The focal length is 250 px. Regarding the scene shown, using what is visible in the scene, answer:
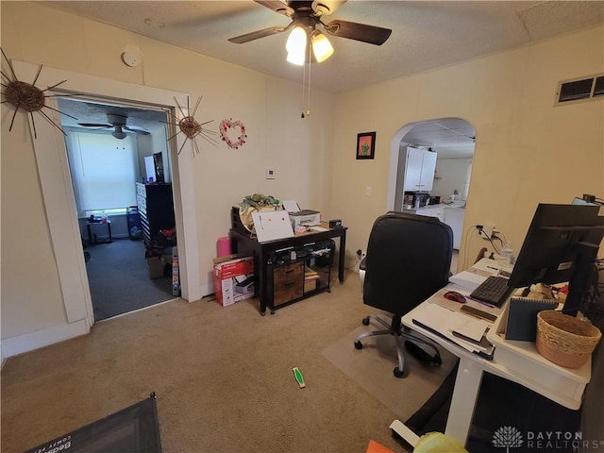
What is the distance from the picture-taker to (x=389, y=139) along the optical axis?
10.1ft

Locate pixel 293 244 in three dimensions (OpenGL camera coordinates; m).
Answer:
(-0.09, -0.19, -2.57)

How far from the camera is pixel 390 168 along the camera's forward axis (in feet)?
10.3

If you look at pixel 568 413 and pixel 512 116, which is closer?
pixel 568 413

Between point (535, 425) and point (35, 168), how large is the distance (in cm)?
374

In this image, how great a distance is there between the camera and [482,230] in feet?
8.16

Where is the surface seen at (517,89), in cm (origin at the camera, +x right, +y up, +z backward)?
(188, 120, -214)

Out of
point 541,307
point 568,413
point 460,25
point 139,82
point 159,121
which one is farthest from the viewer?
point 159,121

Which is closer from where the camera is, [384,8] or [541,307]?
[541,307]

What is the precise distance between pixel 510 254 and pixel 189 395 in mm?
2573

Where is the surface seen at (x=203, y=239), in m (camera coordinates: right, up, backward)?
(-1.09, -0.14, -2.72)

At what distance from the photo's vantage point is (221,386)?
1.66 m

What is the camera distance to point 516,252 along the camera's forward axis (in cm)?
233

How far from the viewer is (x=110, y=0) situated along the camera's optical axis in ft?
5.41

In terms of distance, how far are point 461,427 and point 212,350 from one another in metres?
1.69

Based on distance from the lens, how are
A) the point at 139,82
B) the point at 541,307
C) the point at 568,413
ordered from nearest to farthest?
the point at 541,307 → the point at 568,413 → the point at 139,82

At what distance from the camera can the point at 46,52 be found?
176 centimetres

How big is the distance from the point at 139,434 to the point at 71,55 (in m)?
2.60

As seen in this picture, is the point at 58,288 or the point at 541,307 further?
the point at 58,288

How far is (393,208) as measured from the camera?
3453 mm

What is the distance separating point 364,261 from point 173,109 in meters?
2.25

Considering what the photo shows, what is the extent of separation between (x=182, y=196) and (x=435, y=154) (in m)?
4.53

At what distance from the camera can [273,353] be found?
1964mm
